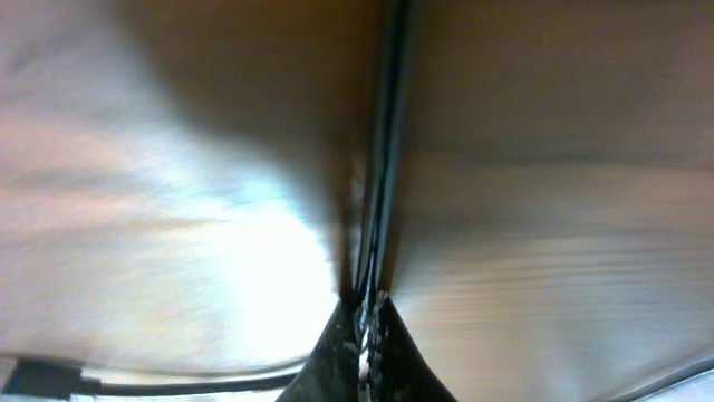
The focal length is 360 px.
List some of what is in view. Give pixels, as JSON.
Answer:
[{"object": "cord", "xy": [384, 168]}]

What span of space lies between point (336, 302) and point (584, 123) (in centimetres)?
7.1

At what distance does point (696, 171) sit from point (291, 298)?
0.09m

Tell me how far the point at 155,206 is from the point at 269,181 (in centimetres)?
2.3

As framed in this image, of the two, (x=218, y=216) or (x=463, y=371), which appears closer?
(x=218, y=216)

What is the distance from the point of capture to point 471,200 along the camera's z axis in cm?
7.1

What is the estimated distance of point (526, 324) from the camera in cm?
11.5

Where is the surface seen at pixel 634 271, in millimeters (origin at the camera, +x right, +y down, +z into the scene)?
(74, 19, 95)

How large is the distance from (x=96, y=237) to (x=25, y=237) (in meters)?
0.01

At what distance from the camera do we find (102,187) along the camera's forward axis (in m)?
0.07

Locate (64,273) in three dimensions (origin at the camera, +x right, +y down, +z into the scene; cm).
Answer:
(-6.9, 1.7, 8.5)

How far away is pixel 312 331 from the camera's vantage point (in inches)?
4.38

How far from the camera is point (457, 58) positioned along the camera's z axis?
0.163 ft

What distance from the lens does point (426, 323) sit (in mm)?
111

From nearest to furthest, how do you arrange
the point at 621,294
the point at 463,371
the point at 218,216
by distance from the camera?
the point at 218,216
the point at 621,294
the point at 463,371

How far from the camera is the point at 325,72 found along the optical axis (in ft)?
0.17

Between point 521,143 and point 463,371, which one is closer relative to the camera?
point 521,143

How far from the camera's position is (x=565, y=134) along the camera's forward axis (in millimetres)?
60
